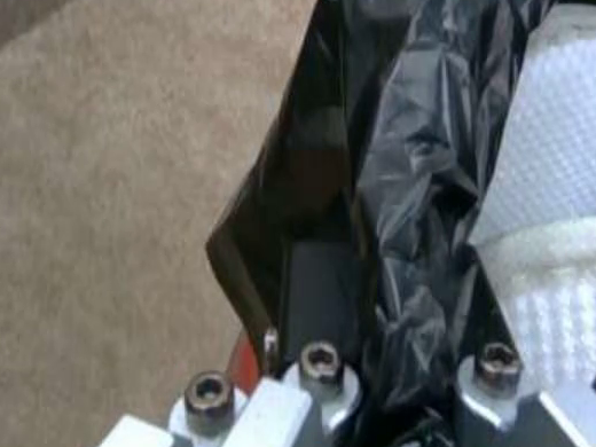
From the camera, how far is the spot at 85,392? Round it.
I'd say 45cm.

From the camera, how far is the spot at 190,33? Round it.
I'd say 62cm.

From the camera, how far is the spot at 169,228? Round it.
I'd say 52cm.

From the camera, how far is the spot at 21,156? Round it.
I'd say 49cm.

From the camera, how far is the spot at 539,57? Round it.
I'd say 16cm.

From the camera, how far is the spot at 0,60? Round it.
I'd say 52cm.

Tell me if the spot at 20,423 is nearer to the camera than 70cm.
yes

